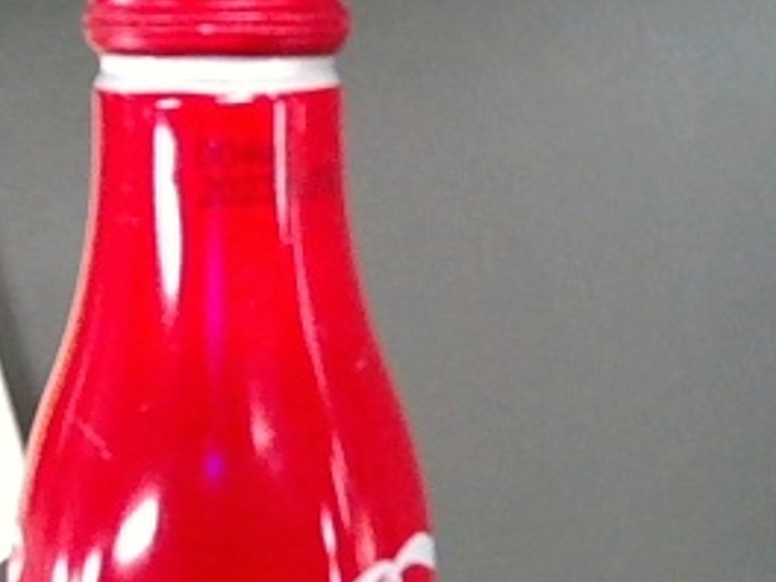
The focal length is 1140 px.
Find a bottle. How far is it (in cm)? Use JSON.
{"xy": [224, 559], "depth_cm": 11.1}
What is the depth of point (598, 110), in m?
0.434
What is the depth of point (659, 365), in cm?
44.6
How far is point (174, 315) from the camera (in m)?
0.112
